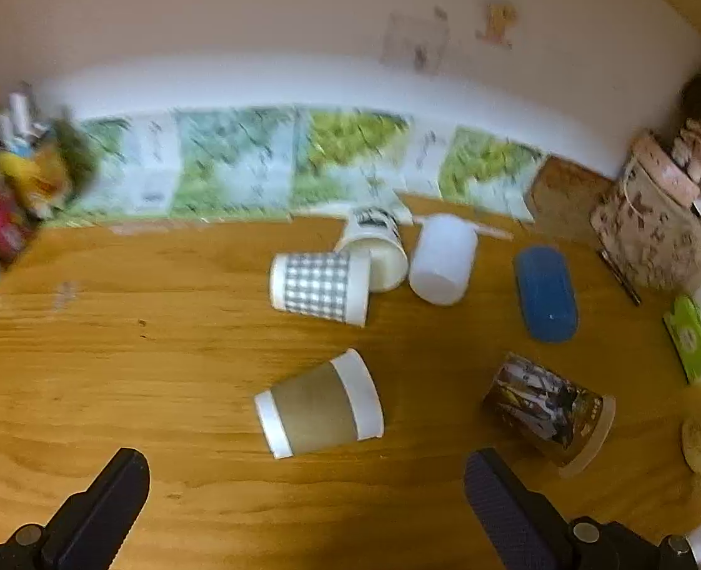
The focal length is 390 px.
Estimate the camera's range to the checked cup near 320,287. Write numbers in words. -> thirty-three centimetres
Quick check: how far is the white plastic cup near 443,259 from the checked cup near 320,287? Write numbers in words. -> thirteen centimetres
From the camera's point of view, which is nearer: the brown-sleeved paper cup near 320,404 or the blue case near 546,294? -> the brown-sleeved paper cup
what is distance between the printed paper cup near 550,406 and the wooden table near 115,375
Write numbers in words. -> thirty-eight centimetres
